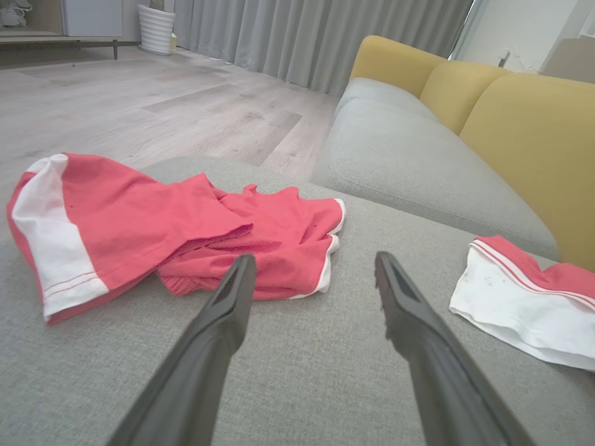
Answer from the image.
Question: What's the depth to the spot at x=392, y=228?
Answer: ~38.7 cm

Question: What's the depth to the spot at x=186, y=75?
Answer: ~250.7 cm

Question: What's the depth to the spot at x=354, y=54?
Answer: ~333.7 cm

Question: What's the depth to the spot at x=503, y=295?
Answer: ~29.2 cm

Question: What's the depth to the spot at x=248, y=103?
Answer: ~224.8 cm

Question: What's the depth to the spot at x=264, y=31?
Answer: ~339.9 cm

